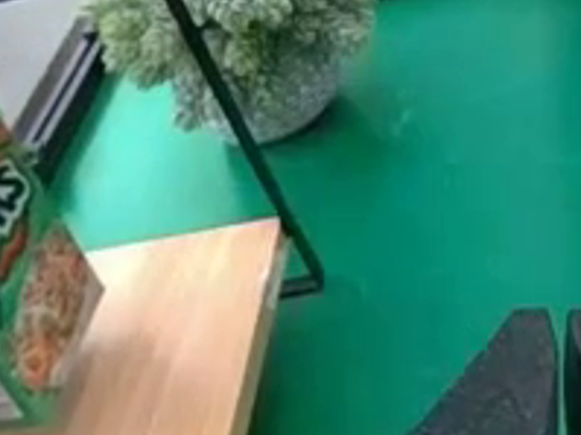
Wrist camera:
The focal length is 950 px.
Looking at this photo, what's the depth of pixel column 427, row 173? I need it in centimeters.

Approx. 48.8 centimeters

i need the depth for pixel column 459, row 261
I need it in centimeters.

Approx. 43.4 centimeters

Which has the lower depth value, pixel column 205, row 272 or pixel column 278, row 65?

Pixel column 205, row 272

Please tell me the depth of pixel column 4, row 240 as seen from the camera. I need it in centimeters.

Approx. 37.9 centimeters

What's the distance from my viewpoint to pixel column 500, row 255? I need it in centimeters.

Approx. 42.6 centimeters

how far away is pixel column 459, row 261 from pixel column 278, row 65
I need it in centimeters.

Approx. 14.5 centimeters

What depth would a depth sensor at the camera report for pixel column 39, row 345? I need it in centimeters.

Approx. 38.8 centimeters

